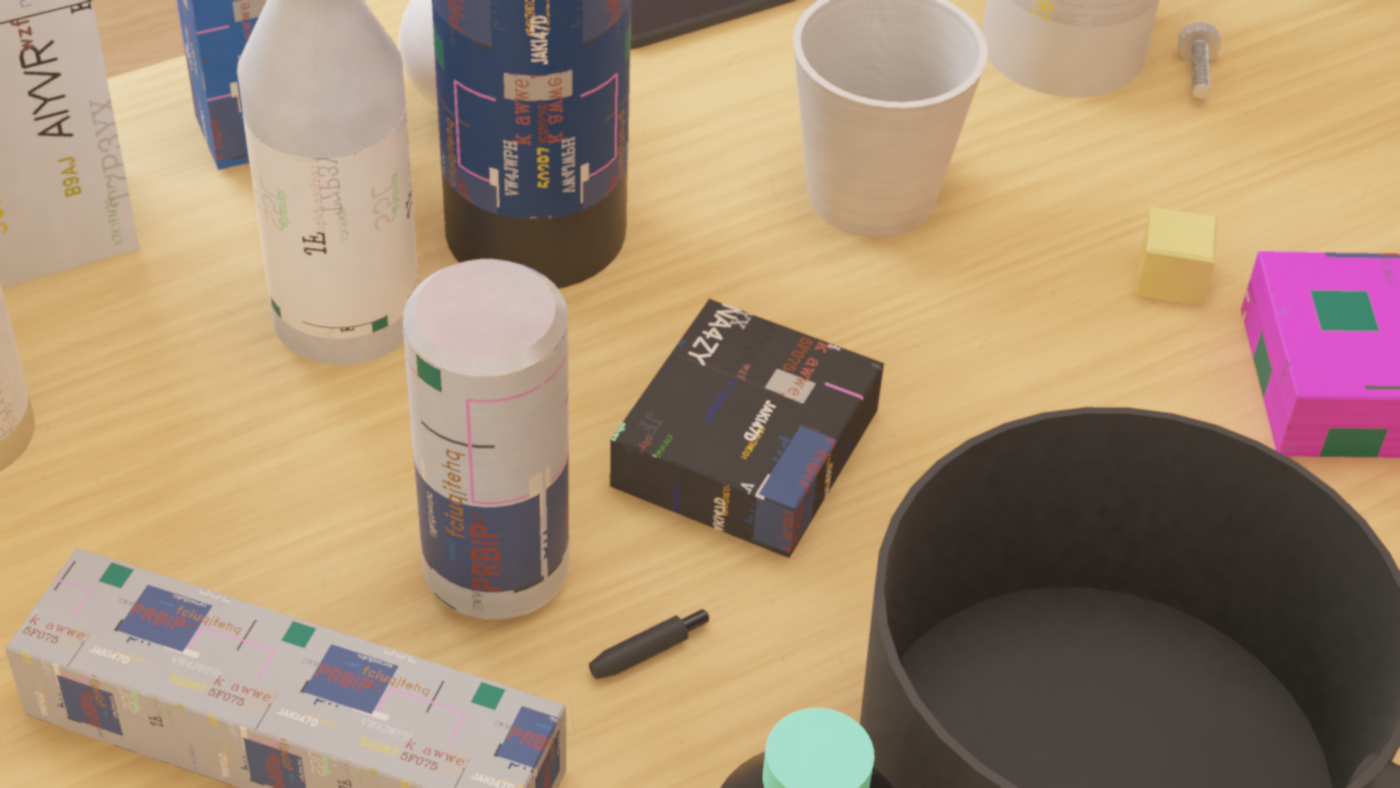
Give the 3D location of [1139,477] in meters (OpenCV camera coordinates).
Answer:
(0.151, 0.029, 0.789)

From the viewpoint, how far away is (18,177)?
0.89 meters

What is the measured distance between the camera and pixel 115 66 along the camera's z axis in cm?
212.3

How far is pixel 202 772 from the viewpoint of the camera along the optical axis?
0.77 metres

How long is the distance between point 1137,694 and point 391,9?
48.0 centimetres

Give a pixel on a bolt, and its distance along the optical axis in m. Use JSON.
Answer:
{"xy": [1199, 53], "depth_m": 1.035}

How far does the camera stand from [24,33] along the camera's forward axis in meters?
0.84

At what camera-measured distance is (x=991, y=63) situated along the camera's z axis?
1.04 meters

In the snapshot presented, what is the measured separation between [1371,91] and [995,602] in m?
0.36

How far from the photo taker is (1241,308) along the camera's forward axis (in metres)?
0.94

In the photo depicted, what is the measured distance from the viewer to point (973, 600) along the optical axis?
0.82 m

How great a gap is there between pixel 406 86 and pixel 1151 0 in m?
0.33

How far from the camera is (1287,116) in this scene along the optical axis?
3.369ft

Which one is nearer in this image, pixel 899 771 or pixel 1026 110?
pixel 899 771

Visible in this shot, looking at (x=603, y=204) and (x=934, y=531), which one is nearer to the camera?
(x=934, y=531)

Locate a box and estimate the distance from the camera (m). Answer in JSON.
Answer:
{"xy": [266, 692], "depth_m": 0.746}

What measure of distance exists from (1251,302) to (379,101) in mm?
360

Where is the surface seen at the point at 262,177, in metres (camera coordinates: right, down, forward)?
(-0.161, -0.080, 0.842)

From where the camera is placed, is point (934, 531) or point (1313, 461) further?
point (1313, 461)
